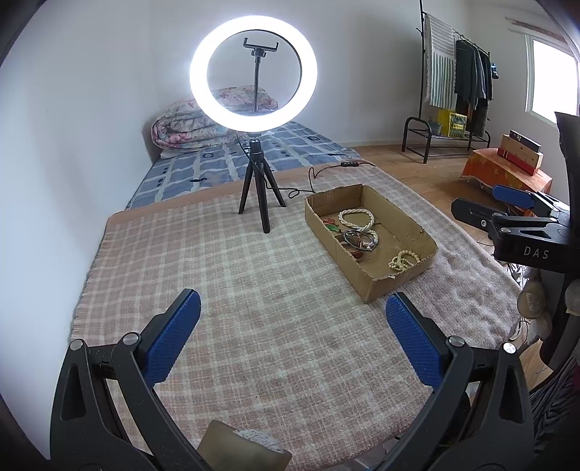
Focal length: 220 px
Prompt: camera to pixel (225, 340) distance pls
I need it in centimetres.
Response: 29.9 cm

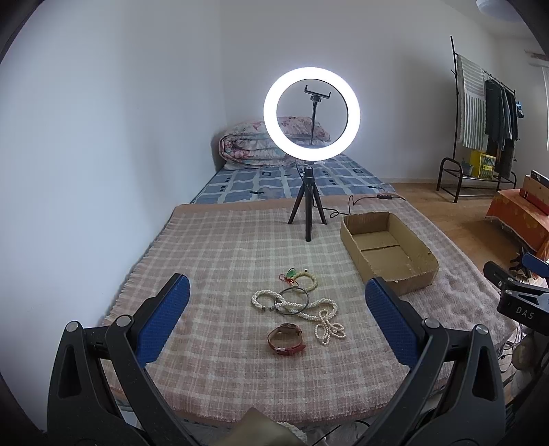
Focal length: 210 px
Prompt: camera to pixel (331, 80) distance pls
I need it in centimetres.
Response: 44.7 cm

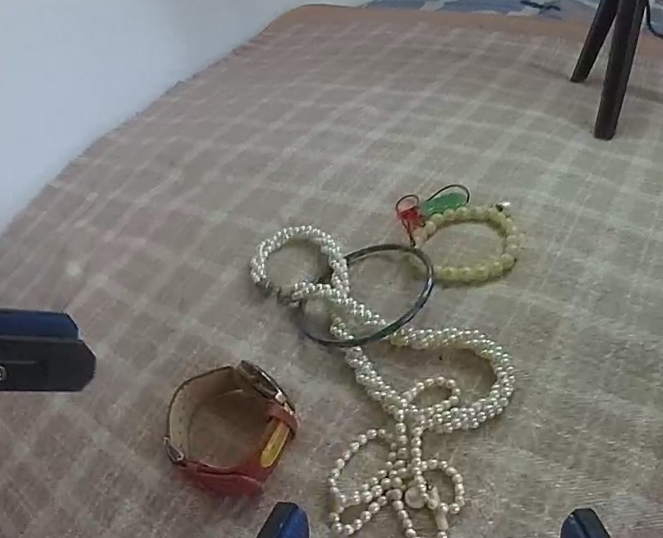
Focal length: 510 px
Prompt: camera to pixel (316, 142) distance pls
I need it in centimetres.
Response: 38.7 cm

